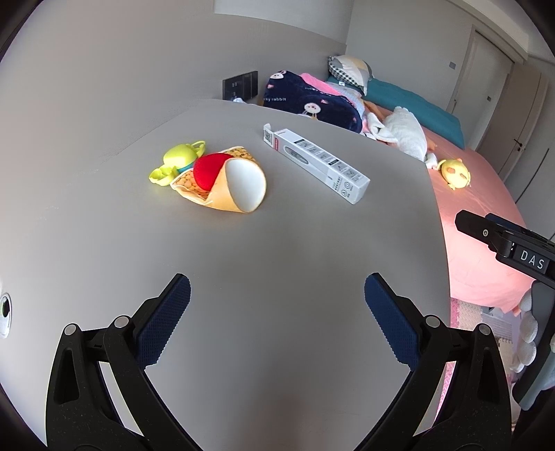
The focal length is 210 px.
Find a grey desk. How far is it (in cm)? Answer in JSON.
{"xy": [277, 249], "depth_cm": 18.7}
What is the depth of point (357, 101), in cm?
93.2
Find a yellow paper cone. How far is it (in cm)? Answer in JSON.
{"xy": [221, 180], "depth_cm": 18.1}
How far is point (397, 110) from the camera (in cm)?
99.0
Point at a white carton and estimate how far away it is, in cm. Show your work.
Location: (316, 162)
Opposite edges: (306, 171), (322, 148)
Apparent size = sqrt((322 - 306)^2 + (171 - 148)^2) = 28 px
Actual size ≈ 3.5 cm
Depth = focal length * actual size / apparent size = 210 * 3.5 / 28 = 26.2 cm
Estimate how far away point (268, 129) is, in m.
0.292
